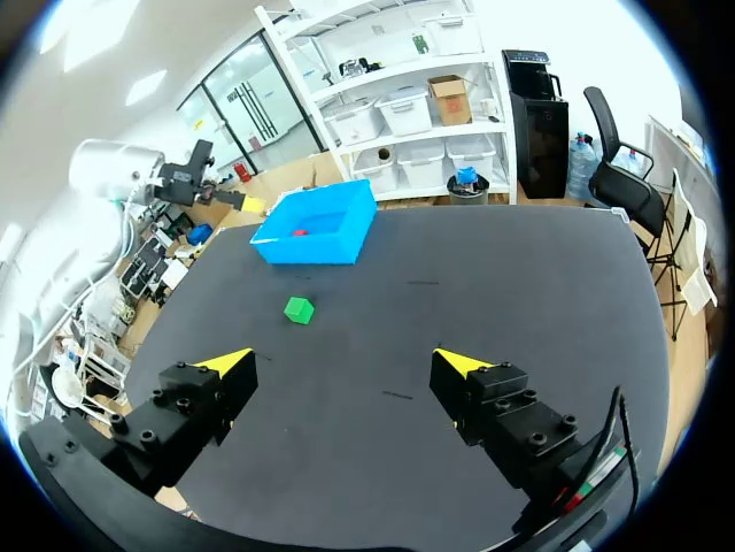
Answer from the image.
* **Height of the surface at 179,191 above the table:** 0.252 m
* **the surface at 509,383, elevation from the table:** 0.190 m
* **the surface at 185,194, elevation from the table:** 0.241 m
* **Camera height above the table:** 0.277 m
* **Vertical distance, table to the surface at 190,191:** 0.238 m
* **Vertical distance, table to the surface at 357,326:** 0.000 m
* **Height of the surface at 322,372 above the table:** 0.000 m
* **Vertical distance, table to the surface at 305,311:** 0.015 m
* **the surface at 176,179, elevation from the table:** 0.270 m
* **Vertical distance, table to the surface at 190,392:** 0.234 m
